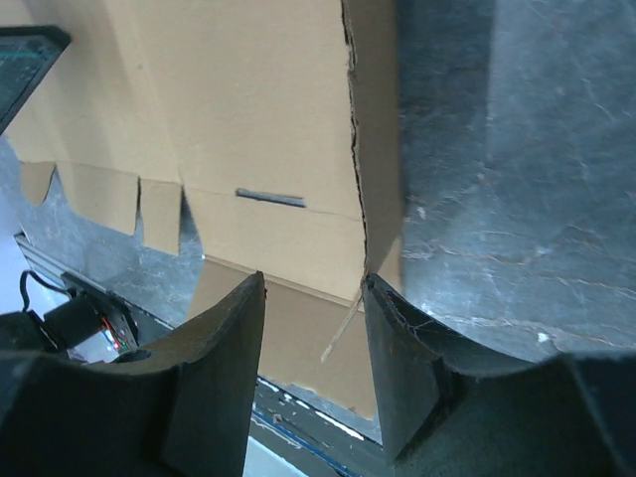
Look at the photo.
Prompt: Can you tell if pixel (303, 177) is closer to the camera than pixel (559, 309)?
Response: nope

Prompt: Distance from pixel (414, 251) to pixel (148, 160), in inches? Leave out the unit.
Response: 8.9

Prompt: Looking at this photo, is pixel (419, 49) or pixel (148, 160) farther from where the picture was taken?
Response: pixel (148, 160)

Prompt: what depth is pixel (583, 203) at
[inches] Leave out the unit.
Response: 5.6

